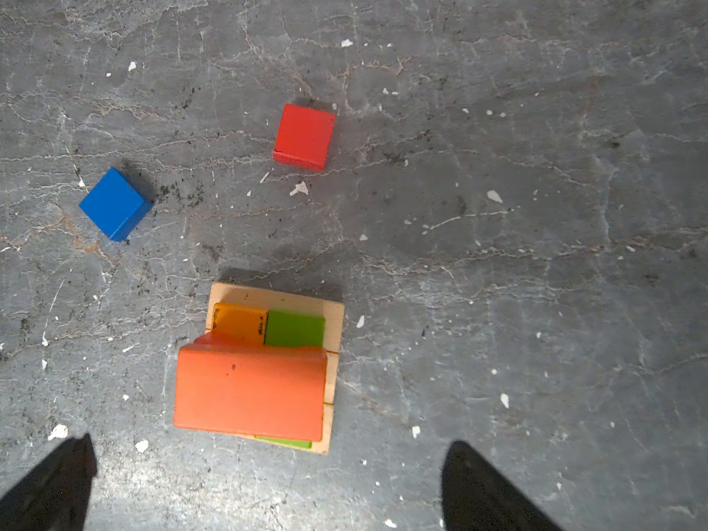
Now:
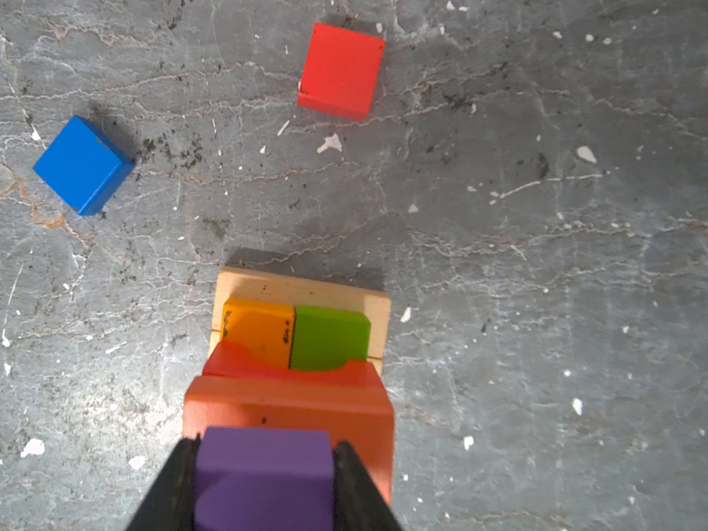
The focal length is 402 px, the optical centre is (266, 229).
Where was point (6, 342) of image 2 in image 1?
[45, 342]
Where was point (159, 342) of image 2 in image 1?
[165, 343]
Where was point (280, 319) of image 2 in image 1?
[256, 315]
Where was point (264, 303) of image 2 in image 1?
[245, 305]
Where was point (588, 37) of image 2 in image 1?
[488, 112]
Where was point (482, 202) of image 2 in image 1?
[417, 233]
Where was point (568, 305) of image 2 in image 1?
[490, 314]
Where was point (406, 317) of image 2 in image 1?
[360, 323]
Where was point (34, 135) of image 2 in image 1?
[80, 183]
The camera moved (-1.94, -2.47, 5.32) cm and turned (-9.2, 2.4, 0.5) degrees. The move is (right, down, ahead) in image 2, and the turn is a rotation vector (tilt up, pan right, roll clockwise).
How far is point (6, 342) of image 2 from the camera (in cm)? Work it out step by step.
In image 1: (45, 342)
Lens distortion: small, but non-square pixels can throw off triangulation
Depth by eye ≈ 19.5 cm
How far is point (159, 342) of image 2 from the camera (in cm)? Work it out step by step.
In image 1: (165, 343)
Lens distortion: small, but non-square pixels can throw off triangulation
Depth by eye ≈ 19.0 cm
